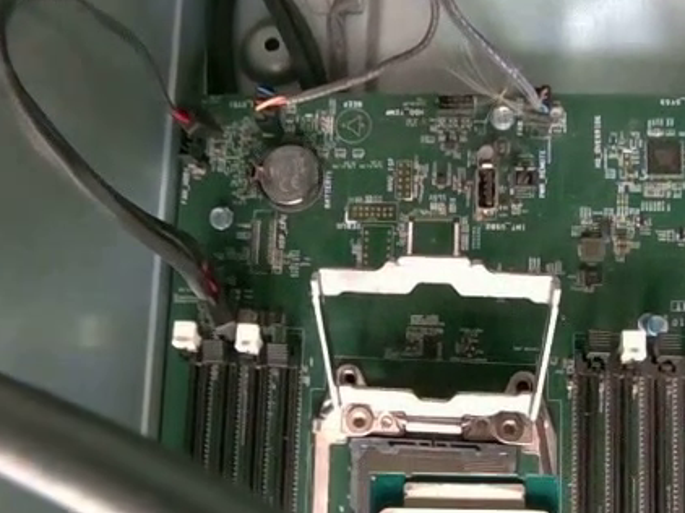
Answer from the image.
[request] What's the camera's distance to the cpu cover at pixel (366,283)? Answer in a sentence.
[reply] Along the camera's viewing axis, the cpu cover at pixel (366,283) is 6.3 in out.
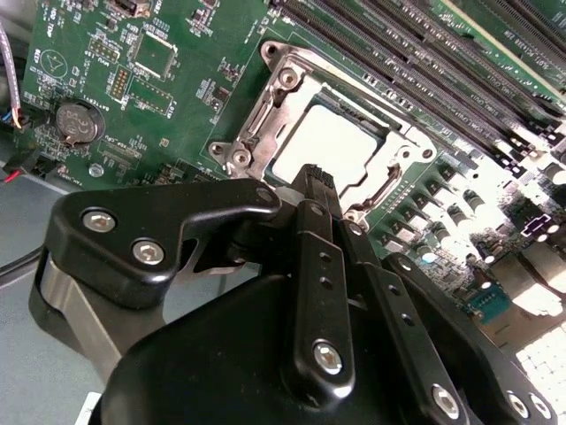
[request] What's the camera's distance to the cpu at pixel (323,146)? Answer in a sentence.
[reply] Along the camera's viewing axis, the cpu at pixel (323,146) is 6.8 in out.
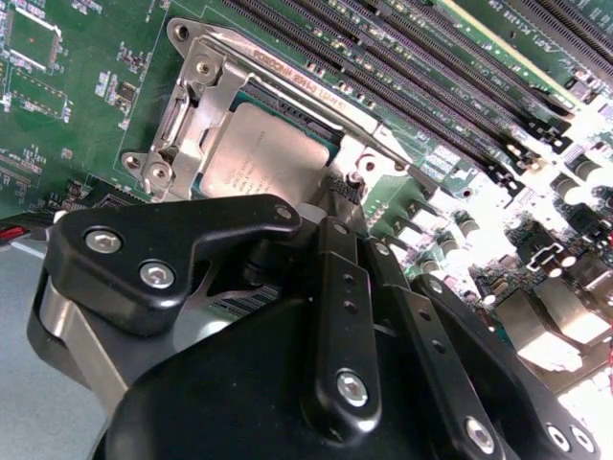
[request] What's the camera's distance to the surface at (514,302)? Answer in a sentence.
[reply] Along the camera's viewing axis, the surface at (514,302) is 7.2 in out.
